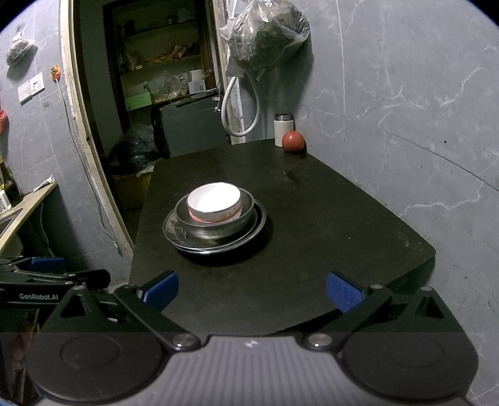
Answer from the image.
Q: From this photo, how wide is the red ball? (in cm)
A: 7.5 cm
Q: camera to the white flask distance pls
(in cm)
A: 73.2 cm
Q: Give me the direct distance from the red ball at (293, 141) to the plastic bag at (268, 37). (in cm)
A: 32.4 cm
Q: Who is nearer to the camera, the white hose or the plastic bag?
A: The plastic bag
